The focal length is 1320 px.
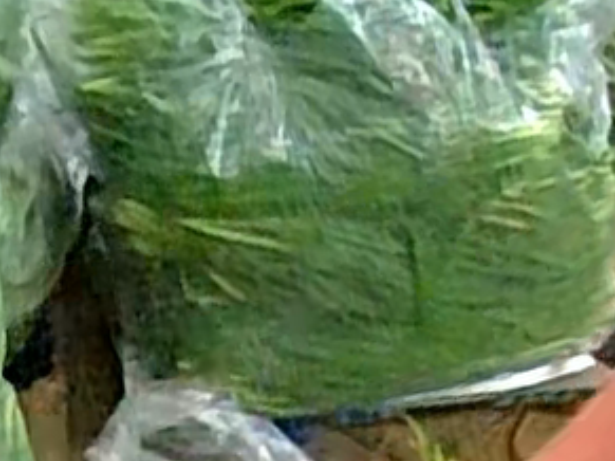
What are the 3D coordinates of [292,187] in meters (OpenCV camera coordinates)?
(-0.014, -0.040, 1.224)

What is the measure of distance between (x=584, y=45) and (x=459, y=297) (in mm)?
279

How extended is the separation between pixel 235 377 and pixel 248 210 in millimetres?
205

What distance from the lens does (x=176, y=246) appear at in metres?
1.262

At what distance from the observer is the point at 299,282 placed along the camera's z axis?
4.236 feet

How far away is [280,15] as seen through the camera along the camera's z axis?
1.265 m

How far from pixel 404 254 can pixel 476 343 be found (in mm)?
159

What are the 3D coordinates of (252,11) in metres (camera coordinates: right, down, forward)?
(-0.053, -0.210, 1.259)

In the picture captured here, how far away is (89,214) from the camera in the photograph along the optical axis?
1391 millimetres

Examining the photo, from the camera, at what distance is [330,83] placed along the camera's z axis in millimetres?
1236

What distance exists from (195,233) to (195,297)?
79 mm

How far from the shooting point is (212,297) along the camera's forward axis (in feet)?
4.265

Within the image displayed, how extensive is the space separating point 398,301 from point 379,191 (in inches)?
5.54

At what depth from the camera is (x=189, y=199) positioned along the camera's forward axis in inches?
48.52

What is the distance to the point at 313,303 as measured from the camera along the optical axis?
4.300 feet

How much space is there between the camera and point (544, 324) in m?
1.376

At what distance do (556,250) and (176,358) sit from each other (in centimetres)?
40.0

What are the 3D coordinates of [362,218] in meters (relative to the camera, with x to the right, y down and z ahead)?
(0.052, -0.011, 1.245)
